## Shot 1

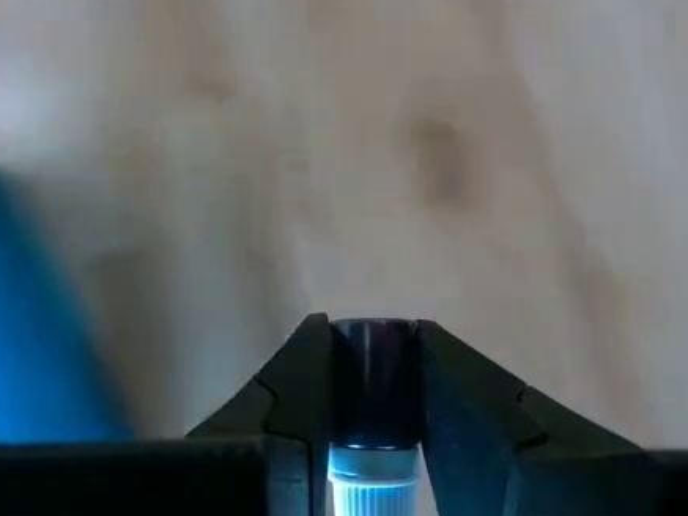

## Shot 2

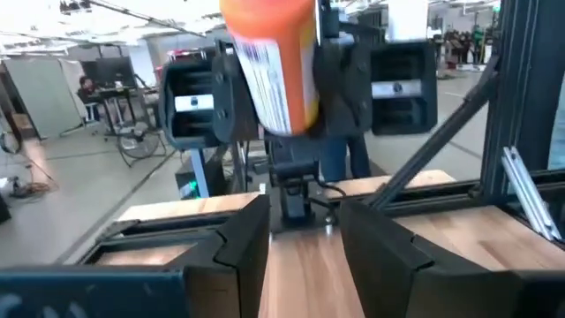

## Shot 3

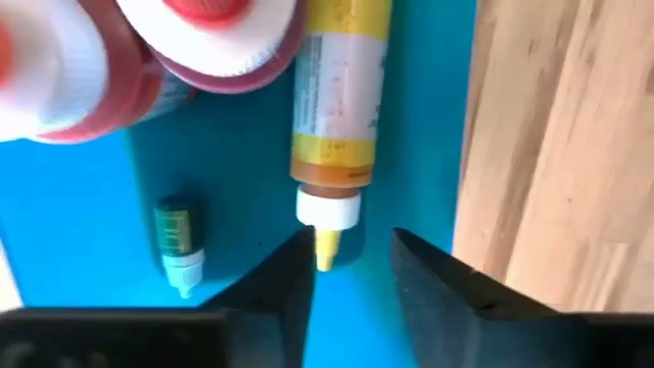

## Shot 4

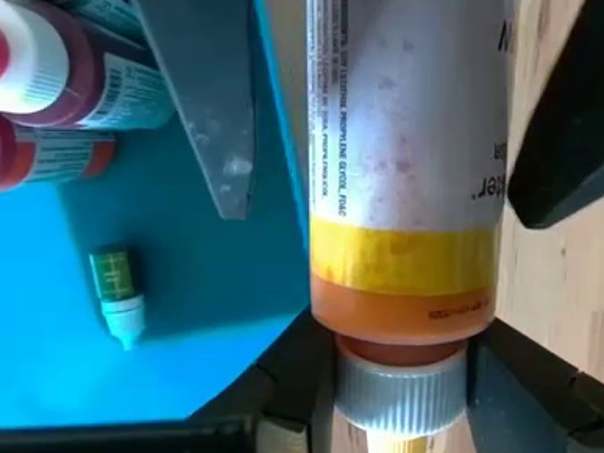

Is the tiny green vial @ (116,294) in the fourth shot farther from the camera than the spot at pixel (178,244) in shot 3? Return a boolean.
true

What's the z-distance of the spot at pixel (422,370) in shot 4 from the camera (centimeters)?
8.4 cm

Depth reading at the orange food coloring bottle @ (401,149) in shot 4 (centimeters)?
7.5 cm

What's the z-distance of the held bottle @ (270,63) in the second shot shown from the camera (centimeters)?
12.7 cm

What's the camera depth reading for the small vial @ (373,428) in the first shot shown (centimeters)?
9.3 cm

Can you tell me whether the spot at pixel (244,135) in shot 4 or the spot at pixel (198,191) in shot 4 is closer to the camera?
the spot at pixel (244,135) in shot 4

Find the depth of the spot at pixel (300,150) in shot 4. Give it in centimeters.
22.7 cm

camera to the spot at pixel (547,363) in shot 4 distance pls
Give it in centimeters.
7.4 cm

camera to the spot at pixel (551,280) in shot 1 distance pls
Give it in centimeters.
15.6 cm

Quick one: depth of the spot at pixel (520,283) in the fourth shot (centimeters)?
22.7 cm

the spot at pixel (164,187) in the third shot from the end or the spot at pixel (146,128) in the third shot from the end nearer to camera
the spot at pixel (164,187) in the third shot from the end

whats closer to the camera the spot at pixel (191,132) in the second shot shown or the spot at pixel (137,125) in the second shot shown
the spot at pixel (191,132) in the second shot shown

